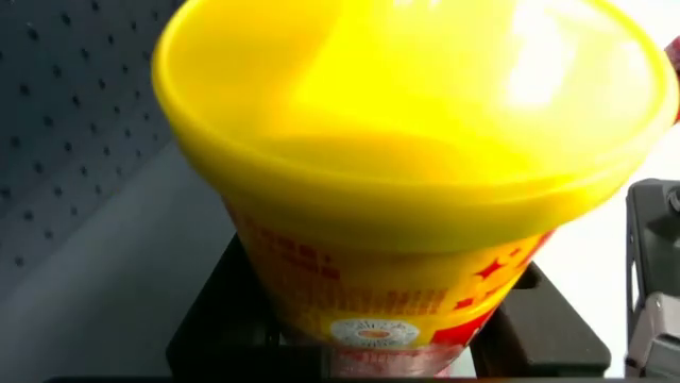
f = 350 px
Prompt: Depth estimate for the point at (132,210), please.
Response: 30.9cm.

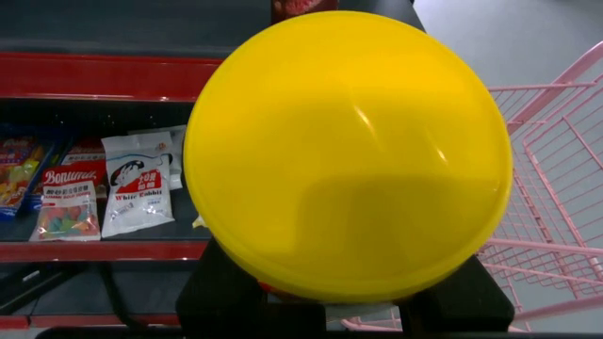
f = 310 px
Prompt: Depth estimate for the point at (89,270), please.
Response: 93.2cm.

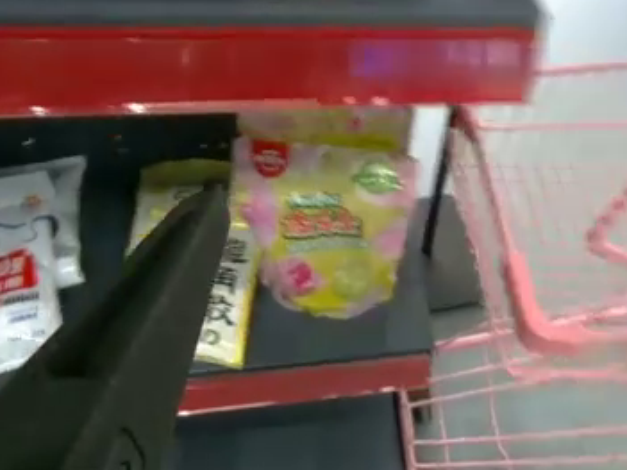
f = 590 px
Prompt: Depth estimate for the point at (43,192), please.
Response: 68.8cm.

